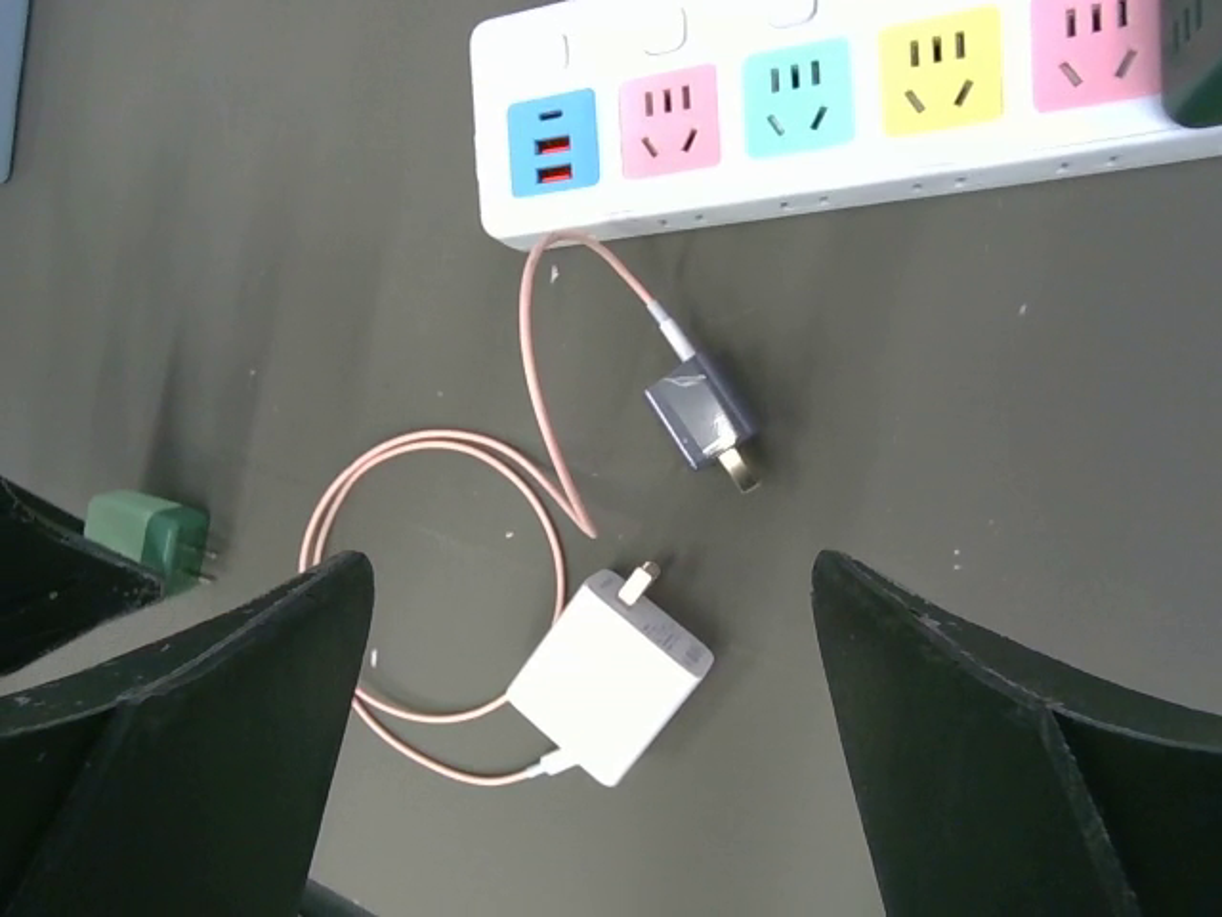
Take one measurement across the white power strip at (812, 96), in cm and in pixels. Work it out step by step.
Actual size ≈ 21.1 cm
Edge pixels: (476, 131), (1158, 62)
Size in the image = √((1158 - 476)² + (131 - 62)²) = 685 px
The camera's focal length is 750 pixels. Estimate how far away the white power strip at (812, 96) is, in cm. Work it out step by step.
Distance = focal length × actual size / size in the image = 750 × 21.1 / 685 = 23.1 cm
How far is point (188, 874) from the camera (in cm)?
8.3
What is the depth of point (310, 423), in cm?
33.8
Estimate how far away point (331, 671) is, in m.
0.12
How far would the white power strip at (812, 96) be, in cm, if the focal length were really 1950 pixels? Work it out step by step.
Distance = focal length × actual size / size in the image = 1950 × 21.1 / 685 = 60.1 cm
